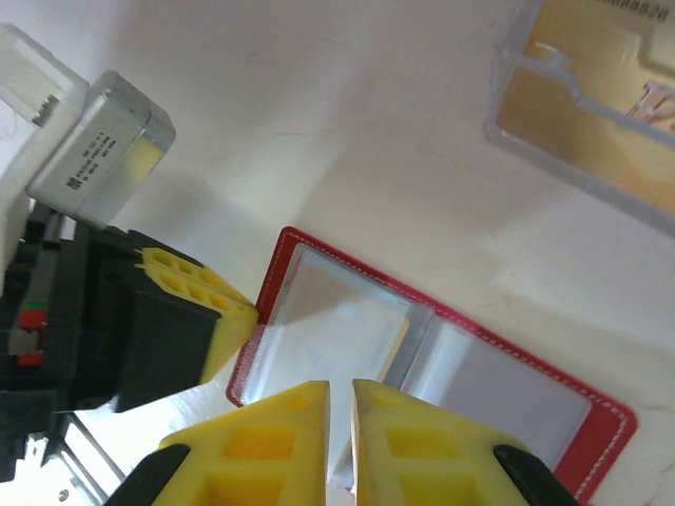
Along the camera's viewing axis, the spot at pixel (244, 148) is 219 mm out.
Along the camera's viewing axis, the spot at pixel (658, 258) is 135 mm out.
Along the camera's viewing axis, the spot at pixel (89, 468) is 310 mm out.
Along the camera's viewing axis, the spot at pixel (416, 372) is 169 mm out.
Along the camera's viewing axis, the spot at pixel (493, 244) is 160 mm out.
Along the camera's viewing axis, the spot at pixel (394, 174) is 179 mm out.
